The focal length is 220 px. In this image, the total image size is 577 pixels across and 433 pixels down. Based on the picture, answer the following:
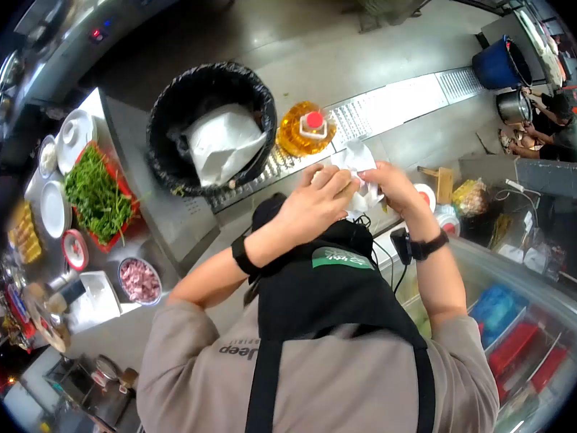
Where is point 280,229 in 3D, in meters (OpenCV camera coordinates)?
(-0.012, 0.020, 0.334)

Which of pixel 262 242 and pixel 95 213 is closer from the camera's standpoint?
pixel 262 242

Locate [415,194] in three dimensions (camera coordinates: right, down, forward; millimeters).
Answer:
(199, -34, 307)

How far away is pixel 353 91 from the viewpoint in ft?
4.477

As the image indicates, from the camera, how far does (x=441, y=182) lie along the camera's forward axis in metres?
1.260

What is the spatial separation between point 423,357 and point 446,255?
19.7cm

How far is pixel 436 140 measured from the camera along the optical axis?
58.26 inches

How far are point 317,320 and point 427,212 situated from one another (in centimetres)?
24.2

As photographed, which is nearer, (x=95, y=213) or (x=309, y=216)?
(x=309, y=216)

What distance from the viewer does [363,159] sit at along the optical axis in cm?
34.8

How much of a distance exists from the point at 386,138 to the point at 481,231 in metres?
1.002

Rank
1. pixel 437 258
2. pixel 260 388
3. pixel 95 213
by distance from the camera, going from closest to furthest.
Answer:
pixel 260 388 < pixel 437 258 < pixel 95 213

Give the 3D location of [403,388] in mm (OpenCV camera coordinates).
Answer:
(113, 168, 146)

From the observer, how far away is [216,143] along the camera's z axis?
0.832m

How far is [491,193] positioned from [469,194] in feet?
0.791

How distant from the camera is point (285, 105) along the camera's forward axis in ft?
4.401

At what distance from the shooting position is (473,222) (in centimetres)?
114.8

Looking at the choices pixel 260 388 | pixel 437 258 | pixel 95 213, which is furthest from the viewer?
pixel 95 213

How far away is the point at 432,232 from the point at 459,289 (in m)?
0.125

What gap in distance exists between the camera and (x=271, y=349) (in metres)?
0.194

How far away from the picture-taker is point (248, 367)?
0.580ft

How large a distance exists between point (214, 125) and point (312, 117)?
1.382 ft
